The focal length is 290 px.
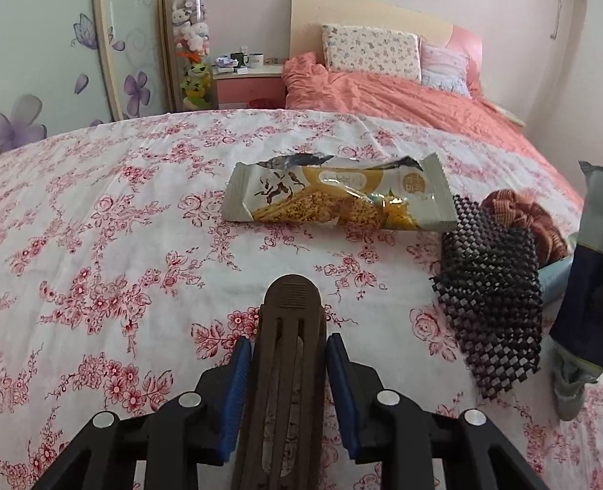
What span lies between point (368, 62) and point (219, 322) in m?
1.94

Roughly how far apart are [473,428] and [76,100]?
1.43 metres

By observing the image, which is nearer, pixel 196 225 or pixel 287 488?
pixel 287 488

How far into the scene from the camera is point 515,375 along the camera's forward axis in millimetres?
103

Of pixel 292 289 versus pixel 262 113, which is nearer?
pixel 292 289

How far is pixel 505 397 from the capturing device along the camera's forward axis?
4.42 inches

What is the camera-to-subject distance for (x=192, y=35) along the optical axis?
4.793 feet

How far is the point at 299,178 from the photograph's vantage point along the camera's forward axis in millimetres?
183

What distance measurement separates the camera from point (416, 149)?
0.955 ft

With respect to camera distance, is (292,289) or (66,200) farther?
(66,200)

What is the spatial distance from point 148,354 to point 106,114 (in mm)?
1505

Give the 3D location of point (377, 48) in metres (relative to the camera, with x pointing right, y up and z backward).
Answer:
(0.501, 1.290, -1.560)

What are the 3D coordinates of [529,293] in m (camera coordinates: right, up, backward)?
(0.122, -0.022, -0.120)

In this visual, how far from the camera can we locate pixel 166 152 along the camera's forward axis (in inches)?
9.90

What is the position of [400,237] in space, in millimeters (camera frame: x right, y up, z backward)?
(65, 6, -187)

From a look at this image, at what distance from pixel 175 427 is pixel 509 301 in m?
0.16

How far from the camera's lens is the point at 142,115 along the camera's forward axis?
1479 millimetres

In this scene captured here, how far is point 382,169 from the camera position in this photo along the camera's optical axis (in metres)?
0.18

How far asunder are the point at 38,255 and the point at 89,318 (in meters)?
0.09

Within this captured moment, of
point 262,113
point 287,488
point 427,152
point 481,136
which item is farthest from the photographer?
point 481,136

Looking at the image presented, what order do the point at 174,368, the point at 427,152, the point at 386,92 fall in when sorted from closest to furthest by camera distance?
the point at 174,368 → the point at 427,152 → the point at 386,92

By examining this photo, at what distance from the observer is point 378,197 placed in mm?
177

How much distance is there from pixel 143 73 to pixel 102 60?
1.543 feet
